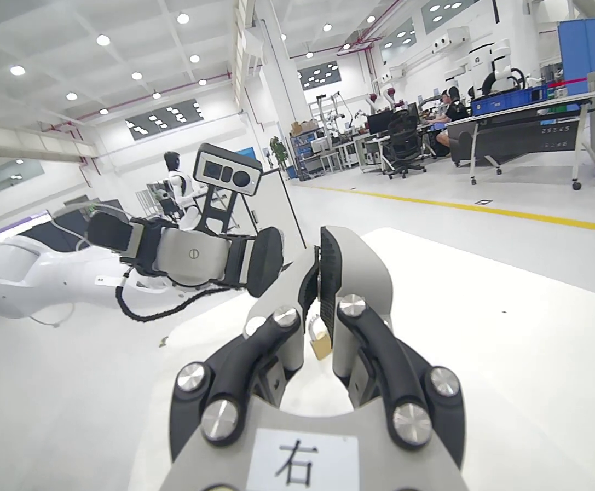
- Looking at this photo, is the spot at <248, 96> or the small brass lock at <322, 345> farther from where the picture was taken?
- The spot at <248, 96>
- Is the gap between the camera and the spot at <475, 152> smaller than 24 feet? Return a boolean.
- True
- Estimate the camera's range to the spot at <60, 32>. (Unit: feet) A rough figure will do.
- Approximately 11 feet
